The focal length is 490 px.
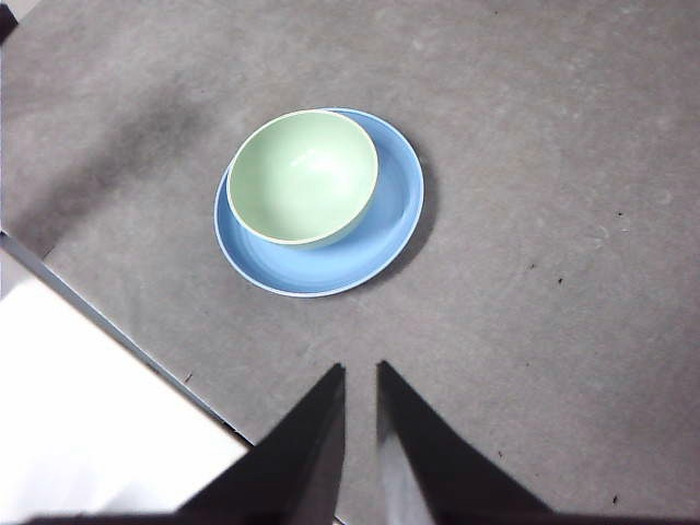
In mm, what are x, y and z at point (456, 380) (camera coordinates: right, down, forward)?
(79, 96, 398)

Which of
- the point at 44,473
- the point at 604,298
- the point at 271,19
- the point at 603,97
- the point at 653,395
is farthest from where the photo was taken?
the point at 271,19

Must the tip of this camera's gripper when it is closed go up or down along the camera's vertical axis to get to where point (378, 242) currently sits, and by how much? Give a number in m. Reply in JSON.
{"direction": "up", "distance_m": 0.047}

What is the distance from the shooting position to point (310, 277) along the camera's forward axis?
0.451 metres

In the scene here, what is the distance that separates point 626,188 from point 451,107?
7.13 inches

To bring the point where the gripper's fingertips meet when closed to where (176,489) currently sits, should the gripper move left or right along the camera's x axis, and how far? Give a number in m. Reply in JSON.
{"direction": "left", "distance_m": 0.150}

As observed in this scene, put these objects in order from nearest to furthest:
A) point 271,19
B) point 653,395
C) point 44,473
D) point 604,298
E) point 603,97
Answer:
point 653,395
point 604,298
point 44,473
point 603,97
point 271,19

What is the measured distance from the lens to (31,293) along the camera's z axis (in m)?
0.506

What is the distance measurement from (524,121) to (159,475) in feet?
1.501

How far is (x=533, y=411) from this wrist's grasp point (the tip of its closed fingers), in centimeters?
30.1

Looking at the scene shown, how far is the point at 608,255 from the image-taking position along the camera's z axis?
1.363 ft

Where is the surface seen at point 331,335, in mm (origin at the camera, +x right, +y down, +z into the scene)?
(-24, 65, 432)

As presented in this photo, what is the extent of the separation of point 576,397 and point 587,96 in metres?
0.287

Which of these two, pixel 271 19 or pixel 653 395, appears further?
pixel 271 19

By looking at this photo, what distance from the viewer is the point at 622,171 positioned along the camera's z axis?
442 mm

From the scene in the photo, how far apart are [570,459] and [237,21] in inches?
23.19

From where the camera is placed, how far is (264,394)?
16.64 inches

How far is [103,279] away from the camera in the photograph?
49.7cm

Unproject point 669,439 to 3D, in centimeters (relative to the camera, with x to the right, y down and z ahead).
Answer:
(22.4, 12.9, 35.6)

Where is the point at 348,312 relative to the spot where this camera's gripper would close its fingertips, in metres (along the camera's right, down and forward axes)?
(-0.010, 0.016, 0.314)

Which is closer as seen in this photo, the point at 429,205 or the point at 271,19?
the point at 429,205

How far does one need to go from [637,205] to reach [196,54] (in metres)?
0.510

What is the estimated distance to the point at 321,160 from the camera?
1.588 ft

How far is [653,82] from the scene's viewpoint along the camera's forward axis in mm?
471

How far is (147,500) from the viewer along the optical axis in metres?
0.406

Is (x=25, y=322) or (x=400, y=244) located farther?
(x=25, y=322)

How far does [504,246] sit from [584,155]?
0.383 ft
